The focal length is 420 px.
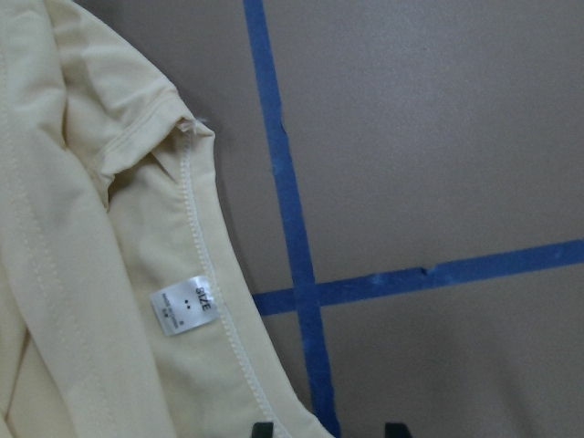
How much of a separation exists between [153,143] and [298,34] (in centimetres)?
9.0

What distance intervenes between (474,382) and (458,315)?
27mm

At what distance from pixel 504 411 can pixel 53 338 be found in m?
0.188

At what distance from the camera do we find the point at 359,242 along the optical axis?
0.614 ft

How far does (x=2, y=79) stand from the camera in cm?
19.0

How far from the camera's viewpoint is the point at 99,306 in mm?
180

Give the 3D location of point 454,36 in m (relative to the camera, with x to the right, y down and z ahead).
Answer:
(0.079, -0.088, 0.205)

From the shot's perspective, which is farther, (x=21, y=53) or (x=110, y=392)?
(x=21, y=53)

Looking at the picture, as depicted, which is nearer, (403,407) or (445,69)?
(403,407)

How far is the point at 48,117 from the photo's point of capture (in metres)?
0.191

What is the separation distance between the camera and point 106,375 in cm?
17.5

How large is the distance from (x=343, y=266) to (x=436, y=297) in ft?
0.135

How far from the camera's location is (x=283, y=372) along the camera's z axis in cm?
17.6

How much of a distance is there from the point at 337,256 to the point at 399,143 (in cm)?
6.0

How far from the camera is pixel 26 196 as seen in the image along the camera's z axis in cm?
18.4

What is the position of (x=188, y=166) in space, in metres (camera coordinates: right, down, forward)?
(-0.050, -0.024, 0.200)

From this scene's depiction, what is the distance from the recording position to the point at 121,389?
0.571ft

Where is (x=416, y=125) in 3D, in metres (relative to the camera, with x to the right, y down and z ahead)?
(0.057, -0.043, 0.197)

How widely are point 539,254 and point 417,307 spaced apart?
5.7cm

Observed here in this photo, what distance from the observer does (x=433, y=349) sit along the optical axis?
0.574 ft

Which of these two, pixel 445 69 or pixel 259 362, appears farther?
pixel 445 69
